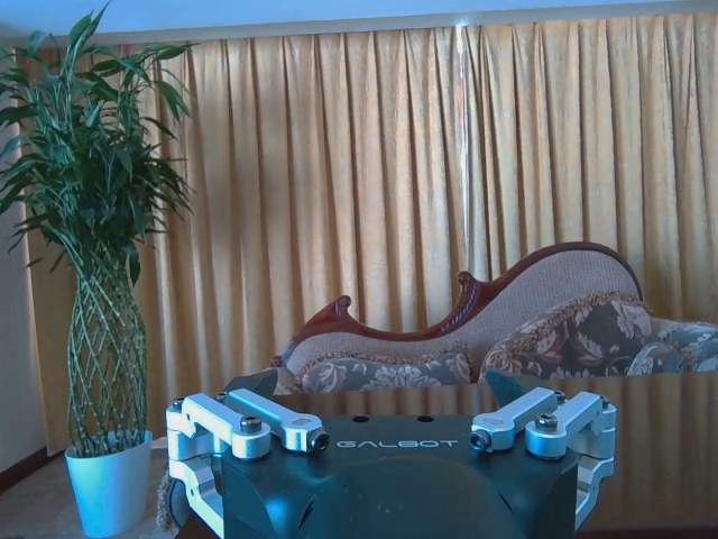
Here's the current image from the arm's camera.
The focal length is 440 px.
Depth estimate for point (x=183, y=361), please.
Depth: 2528 mm.
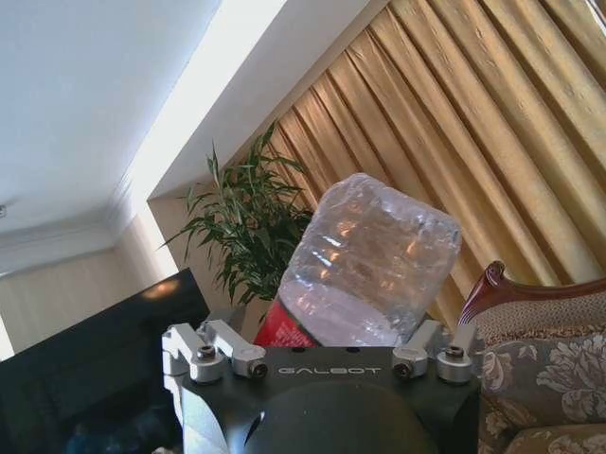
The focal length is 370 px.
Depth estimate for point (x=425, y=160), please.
Depth: 2122 mm.
